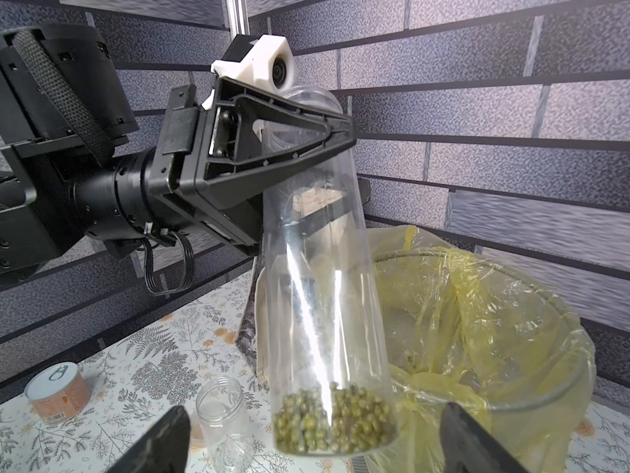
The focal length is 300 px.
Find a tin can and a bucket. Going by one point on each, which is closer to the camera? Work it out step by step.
Tin can: at (58, 392), depth ≈ 51.1 cm
Bucket: at (545, 300), depth ≈ 31.8 cm
Depths: 31.8 < 51.1
Answer: bucket
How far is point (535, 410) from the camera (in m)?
0.214
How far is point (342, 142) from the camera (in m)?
0.164
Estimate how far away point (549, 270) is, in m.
0.540
